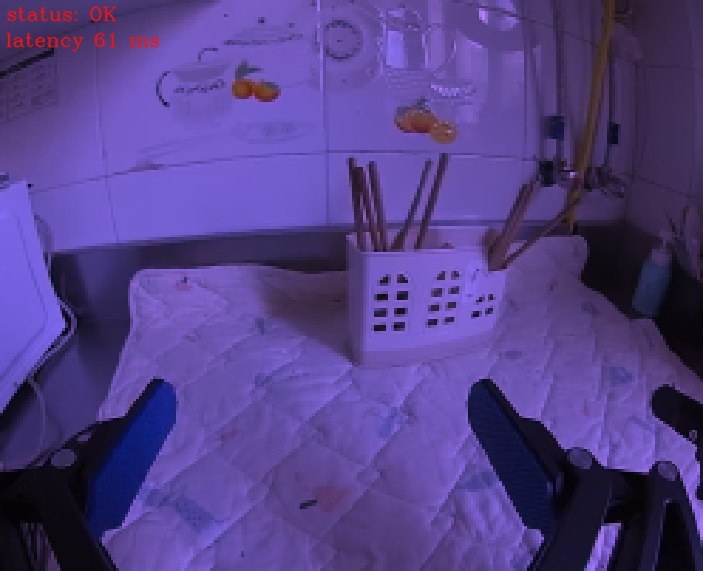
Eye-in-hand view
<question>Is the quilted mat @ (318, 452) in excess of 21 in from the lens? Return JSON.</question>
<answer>{"estimate": false}</answer>
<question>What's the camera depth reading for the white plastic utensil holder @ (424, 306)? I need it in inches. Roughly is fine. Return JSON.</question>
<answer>{"estimate_in": 15}</answer>
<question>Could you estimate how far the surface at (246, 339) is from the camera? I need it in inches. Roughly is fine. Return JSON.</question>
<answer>{"estimate_in": 18}</answer>
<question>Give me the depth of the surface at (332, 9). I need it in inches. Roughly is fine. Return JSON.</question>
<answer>{"estimate_in": 15}</answer>
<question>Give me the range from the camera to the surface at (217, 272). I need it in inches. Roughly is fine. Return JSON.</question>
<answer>{"estimate_in": 19}</answer>
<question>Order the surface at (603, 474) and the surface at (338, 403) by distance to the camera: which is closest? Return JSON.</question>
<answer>{"estimate": "surface at (603, 474)"}</answer>
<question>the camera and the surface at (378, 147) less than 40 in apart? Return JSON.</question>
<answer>{"estimate": true}</answer>
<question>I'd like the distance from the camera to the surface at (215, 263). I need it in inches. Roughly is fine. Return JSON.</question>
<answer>{"estimate_in": 20}</answer>
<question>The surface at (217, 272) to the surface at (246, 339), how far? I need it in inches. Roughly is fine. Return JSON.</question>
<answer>{"estimate_in": 4}</answer>
